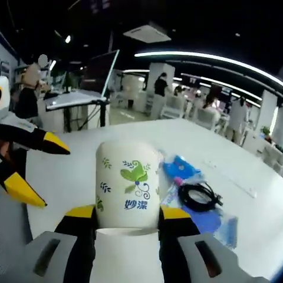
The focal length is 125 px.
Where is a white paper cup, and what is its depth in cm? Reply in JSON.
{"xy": [128, 179], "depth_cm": 9.0}
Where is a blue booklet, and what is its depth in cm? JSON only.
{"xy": [210, 219], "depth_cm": 19.3}
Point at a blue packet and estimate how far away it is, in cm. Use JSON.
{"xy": [181, 168], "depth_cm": 33.6}
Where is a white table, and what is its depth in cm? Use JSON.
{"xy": [78, 154], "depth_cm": 38.8}
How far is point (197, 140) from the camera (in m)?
0.635
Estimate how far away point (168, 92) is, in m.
2.797
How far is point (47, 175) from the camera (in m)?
0.283
